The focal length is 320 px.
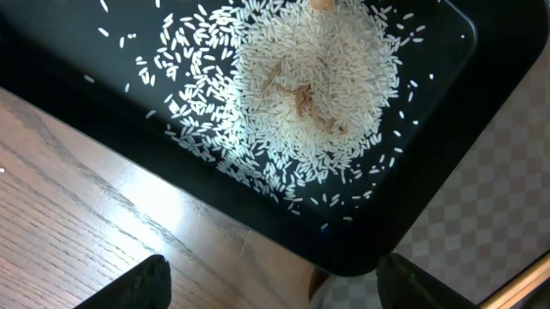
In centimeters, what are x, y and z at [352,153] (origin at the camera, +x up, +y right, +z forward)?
(0.1, 5.1, 21.1)

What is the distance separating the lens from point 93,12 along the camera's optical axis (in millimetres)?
177

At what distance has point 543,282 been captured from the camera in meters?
0.251

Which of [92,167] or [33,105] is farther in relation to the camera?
[92,167]

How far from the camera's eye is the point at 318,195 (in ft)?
0.709

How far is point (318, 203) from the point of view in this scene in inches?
8.56

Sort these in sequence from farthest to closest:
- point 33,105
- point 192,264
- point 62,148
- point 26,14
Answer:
point 192,264 > point 62,148 > point 26,14 > point 33,105

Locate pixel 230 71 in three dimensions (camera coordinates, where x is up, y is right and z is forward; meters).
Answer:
(0.050, -0.026, 0.191)

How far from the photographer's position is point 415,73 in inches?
8.07

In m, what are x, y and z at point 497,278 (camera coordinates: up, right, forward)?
(-0.097, 0.175, 0.247)

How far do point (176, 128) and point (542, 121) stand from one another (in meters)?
0.249

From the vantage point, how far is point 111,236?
8.24 inches

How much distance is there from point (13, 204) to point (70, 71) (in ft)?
0.309

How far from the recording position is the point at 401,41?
0.199 meters

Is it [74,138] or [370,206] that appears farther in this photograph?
[370,206]

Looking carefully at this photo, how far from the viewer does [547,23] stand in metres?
0.168

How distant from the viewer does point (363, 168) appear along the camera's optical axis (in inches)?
8.48

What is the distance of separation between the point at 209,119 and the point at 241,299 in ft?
0.439

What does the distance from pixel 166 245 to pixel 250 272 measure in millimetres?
62

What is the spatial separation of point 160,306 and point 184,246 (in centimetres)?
13.1

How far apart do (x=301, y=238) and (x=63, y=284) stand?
0.166 metres

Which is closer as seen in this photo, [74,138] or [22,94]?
[22,94]

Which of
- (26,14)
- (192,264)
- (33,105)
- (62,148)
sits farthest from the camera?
(192,264)
